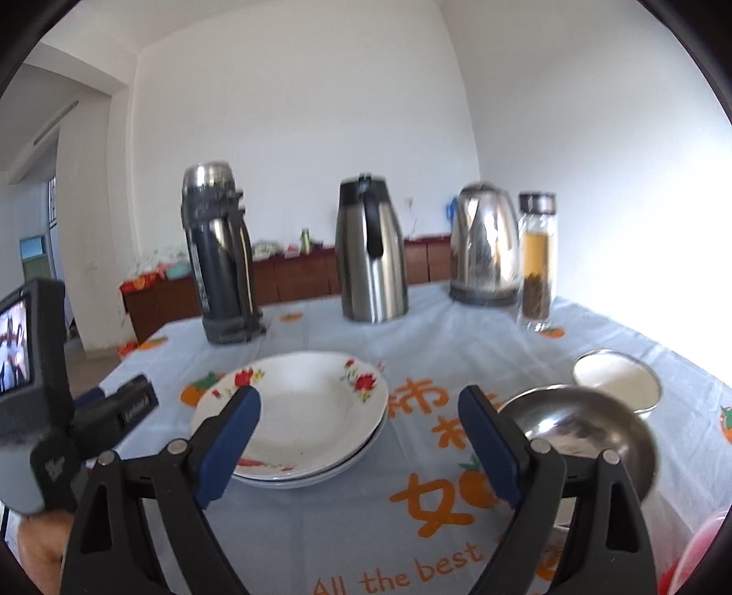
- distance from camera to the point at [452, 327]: 441 mm
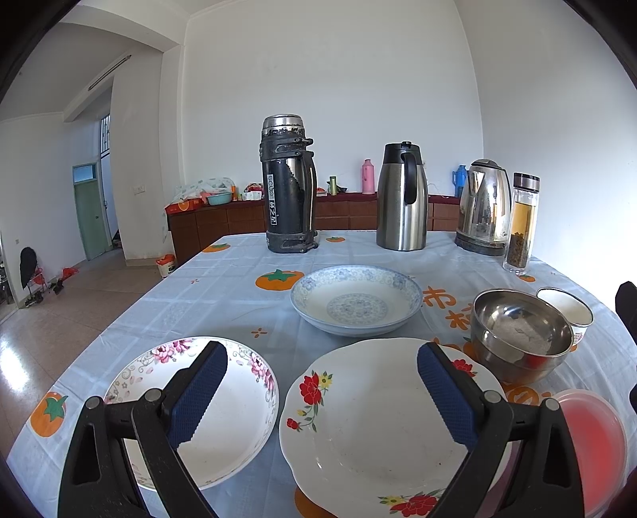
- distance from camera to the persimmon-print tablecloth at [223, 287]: 415 mm
